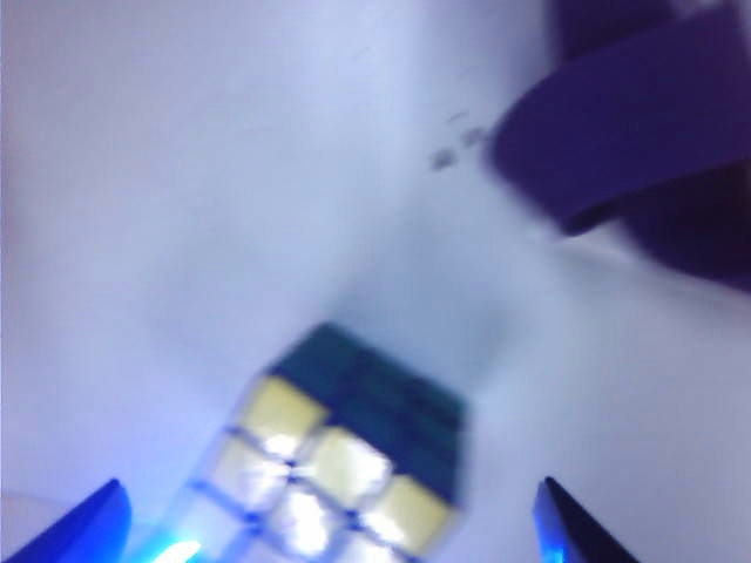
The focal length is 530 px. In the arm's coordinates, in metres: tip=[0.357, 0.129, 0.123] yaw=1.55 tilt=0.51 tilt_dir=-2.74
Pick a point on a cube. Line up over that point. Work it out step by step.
Cube: pixel (318, 470)
Spot straight below the gripper: (419, 364)
Gap right in the picture ≈ -0.016 m
Gap up in the picture ≈ -0.014 m
Picture right, in the arm's axes = (cos(yaw), sin(yaw)) = (cos(1.55), sin(1.55)) = (0.021, 1.000)
Picture up, in the arm's axes = (-sin(yaw), cos(yaw)) = (-1.000, 0.021)
Move = gap right × picture right + gap up × picture up = -0.016 × (0.021, 1.000) + (-0.014) × (-1.000, 0.021) = (0.014, -0.016) m
Target = tip + move = (0.357, 0.129) + (0.014, -0.016) = (0.371, 0.113) m
Length of the move = √(0.014² + (-0.016)²) = 0.021 m
Lined up before moving (within 0.02 m)? 0.021 ≥ 0.02, so no
